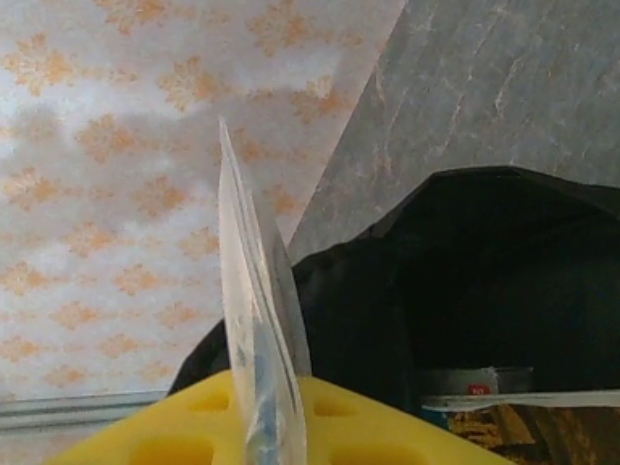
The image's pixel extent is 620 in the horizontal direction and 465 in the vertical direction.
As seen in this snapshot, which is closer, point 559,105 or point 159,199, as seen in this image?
point 559,105

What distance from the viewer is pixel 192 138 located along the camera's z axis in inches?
22.99

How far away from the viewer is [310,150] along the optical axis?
63.5cm

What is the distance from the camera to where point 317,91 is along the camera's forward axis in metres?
0.577

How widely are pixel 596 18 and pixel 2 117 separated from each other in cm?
45.1

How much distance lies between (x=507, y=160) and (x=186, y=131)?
29.7 cm

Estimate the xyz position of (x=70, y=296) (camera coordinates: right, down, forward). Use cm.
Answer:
(-27.6, 7.3, 72.2)

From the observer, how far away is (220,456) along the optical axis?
72mm

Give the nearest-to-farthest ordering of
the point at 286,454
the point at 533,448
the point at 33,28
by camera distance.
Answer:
1. the point at 286,454
2. the point at 533,448
3. the point at 33,28

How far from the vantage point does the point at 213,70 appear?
0.530m

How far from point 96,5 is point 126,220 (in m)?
0.252

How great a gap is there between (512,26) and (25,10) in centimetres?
34.7

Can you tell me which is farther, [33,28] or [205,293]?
[205,293]

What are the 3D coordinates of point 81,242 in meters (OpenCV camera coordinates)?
(-0.241, 0.011, 0.658)

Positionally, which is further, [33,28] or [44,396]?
[44,396]

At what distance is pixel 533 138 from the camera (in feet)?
1.280

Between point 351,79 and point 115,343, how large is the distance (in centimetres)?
47.3

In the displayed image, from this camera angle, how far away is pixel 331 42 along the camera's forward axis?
53.7cm

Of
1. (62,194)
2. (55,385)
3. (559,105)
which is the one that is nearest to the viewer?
(559,105)

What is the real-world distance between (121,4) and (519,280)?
0.343 metres

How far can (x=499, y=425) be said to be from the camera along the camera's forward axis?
328 millimetres

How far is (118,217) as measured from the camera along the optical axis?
0.641 metres

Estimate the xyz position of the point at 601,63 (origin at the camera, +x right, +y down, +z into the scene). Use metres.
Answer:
(0.160, -0.093, 0.344)
